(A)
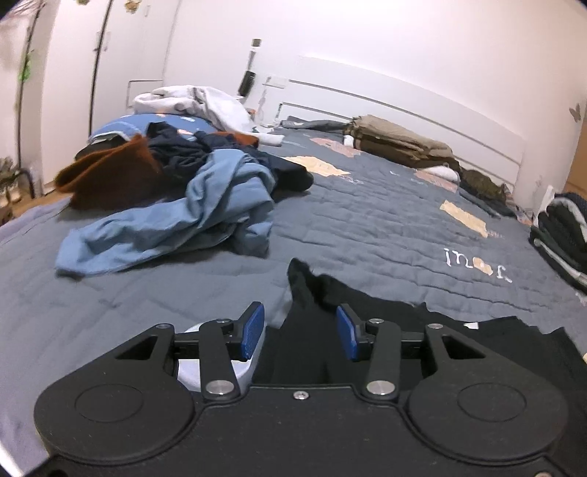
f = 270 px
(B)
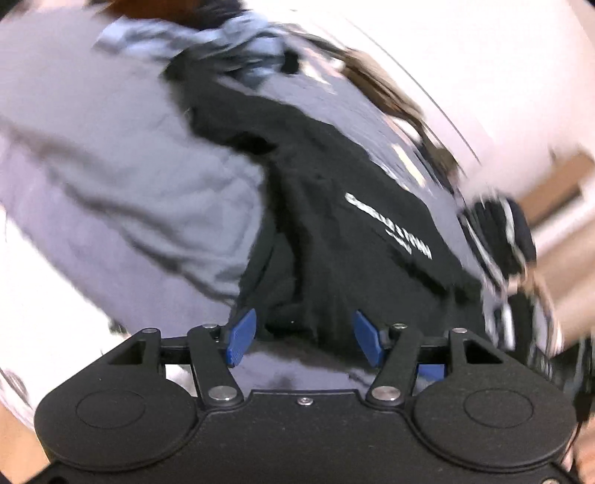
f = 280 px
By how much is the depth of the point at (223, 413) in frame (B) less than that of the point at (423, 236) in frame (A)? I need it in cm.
50.9 cm
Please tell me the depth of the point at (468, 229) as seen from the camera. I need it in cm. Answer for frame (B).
106.7 cm
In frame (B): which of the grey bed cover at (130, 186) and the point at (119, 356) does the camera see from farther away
the grey bed cover at (130, 186)
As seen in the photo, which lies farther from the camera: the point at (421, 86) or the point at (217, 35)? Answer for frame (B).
the point at (421, 86)
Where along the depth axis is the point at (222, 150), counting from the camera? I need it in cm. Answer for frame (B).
25.3 cm
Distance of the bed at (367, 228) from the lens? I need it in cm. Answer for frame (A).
52.3 cm
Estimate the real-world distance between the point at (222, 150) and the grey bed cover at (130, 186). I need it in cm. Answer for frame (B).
10.6 cm
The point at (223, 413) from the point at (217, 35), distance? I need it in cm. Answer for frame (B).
42.7 cm
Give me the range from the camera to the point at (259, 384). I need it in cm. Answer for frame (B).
18.2 cm
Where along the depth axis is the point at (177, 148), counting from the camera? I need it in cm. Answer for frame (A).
40.5 cm
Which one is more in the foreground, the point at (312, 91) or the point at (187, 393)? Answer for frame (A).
the point at (187, 393)
